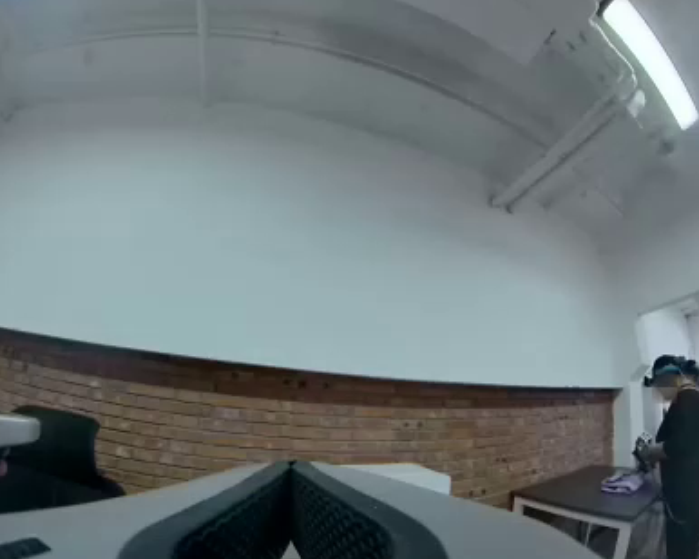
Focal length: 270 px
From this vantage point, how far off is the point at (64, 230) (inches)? 38.4 inches
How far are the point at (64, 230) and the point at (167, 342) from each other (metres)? 0.887 metres
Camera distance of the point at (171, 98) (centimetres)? 157.0 centimetres
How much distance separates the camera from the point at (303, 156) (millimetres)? 1688 millimetres
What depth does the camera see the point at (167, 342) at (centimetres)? 96.9 centimetres
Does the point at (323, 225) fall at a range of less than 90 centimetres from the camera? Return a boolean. False
